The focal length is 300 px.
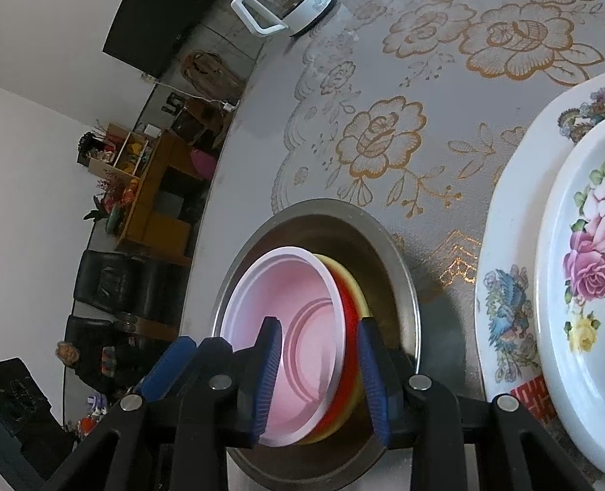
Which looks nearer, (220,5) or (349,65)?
(349,65)

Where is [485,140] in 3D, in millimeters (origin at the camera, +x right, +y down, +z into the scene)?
(117, -68, 157)

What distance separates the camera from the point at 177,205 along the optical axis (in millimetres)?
3023

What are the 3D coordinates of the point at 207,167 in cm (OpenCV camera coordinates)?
(-91.2, -74.3, 269.5)

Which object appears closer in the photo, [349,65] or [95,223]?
[349,65]

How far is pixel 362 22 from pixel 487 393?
44.8 centimetres

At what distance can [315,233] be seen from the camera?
0.180 meters

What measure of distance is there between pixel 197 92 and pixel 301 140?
233.2 centimetres

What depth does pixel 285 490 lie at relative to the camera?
0.382ft

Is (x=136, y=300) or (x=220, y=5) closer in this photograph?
(x=220, y=5)

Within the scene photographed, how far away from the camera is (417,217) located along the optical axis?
182mm

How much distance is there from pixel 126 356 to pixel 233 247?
7.361ft

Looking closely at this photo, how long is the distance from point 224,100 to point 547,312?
2.509 meters

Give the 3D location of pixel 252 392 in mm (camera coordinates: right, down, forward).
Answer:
(-14, 41, 75)

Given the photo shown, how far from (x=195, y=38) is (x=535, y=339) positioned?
2.396m

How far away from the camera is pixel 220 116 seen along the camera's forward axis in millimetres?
2298

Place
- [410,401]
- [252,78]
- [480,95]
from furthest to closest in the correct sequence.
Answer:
[252,78]
[480,95]
[410,401]

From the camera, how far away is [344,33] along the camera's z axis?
35.3 centimetres

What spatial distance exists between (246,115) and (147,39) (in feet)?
6.640

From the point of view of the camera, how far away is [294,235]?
7.58 inches

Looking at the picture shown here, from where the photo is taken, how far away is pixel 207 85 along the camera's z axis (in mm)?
2044

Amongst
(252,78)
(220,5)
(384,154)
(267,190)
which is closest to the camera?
(384,154)

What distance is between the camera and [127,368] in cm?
192.7
